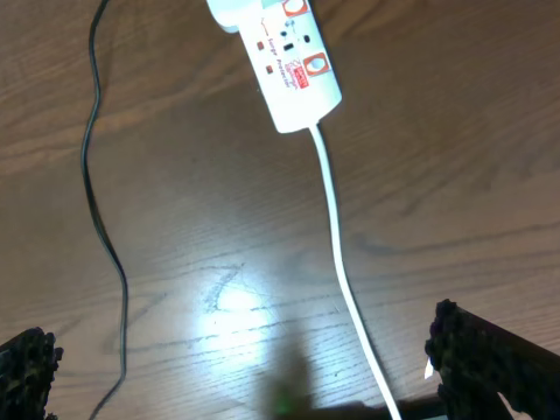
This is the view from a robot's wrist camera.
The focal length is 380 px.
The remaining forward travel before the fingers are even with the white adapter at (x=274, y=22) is 0.294 metres.
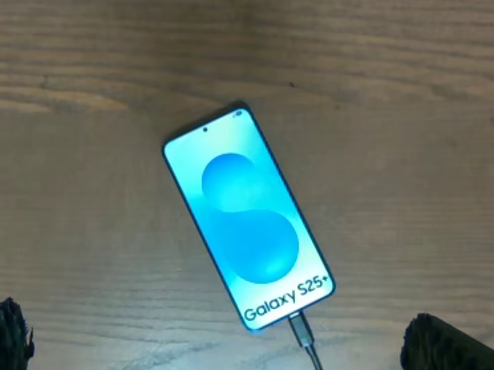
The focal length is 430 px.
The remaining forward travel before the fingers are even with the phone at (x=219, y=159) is 0.232 metres.
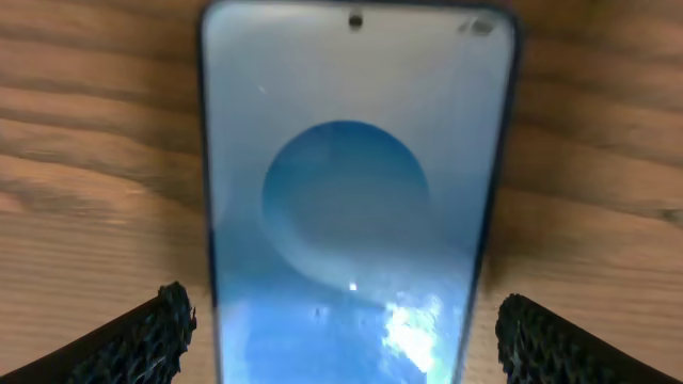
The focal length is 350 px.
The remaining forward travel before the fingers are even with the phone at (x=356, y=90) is 0.022 metres.
